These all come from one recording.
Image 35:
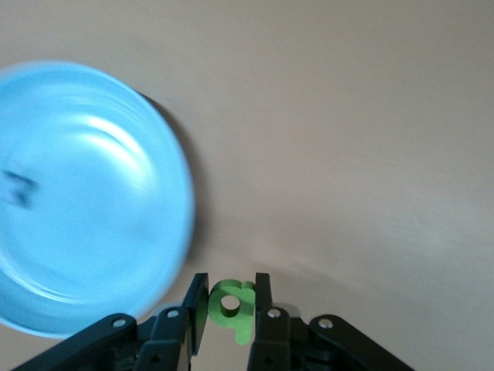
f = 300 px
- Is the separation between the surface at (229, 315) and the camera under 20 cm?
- Yes
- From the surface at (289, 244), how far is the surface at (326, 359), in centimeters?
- 12.6 cm
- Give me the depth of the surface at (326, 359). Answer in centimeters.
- 10.4 cm
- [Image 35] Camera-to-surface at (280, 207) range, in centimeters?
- 22.8 cm
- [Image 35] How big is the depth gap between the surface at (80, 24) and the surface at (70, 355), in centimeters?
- 14.1 cm
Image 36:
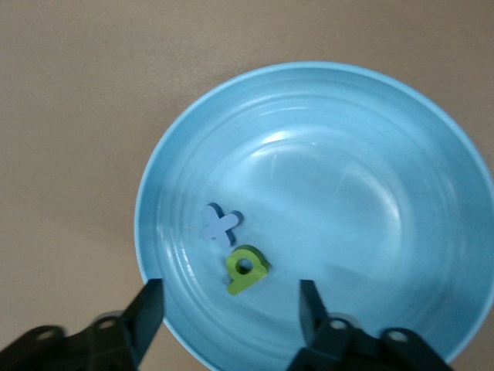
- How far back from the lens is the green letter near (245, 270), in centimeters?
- 19.4 cm
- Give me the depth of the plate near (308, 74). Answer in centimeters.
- 15.3 cm
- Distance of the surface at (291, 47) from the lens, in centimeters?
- 17.2 cm
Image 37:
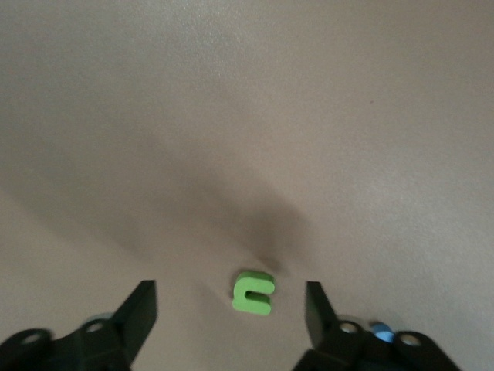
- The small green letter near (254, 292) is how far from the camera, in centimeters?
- 18.9 cm
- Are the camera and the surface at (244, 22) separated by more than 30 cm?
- No
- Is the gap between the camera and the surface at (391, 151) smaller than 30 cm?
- Yes
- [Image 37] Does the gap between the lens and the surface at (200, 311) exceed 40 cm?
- No
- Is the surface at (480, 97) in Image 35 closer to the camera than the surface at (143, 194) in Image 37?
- No
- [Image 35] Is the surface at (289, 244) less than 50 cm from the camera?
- Yes
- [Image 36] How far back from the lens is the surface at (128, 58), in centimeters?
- 19.2 cm
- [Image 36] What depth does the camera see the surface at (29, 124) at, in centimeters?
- 21.5 cm
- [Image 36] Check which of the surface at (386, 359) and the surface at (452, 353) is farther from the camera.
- The surface at (452, 353)
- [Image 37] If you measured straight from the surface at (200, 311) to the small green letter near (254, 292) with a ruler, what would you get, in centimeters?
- 3.8 cm
